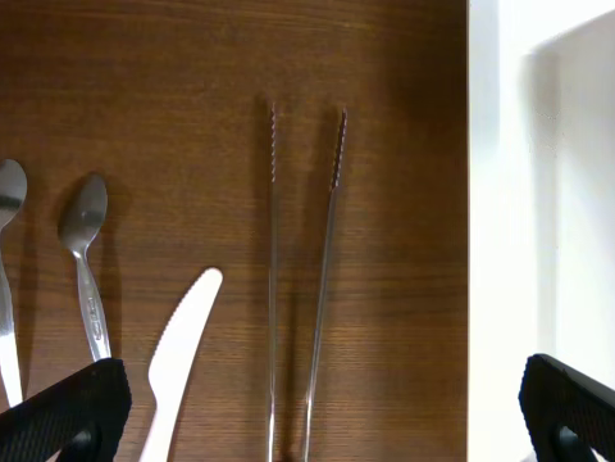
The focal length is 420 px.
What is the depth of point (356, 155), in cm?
24.9
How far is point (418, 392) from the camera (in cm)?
25.1
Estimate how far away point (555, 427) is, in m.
0.083
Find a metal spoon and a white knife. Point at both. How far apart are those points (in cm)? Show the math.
Metal spoon: at (83, 217), depth: about 23.3 cm
White knife: at (174, 354), depth: about 23.7 cm
Offset in the image plane: about 9.3 cm
Depth offset = 23.7 - 23.3 = 0.4 cm
Total distance = sqrt(offset in the image plane^2 + depth offset^2) = sqrt(9.3^2 + 0.4^2) = 9.3 cm
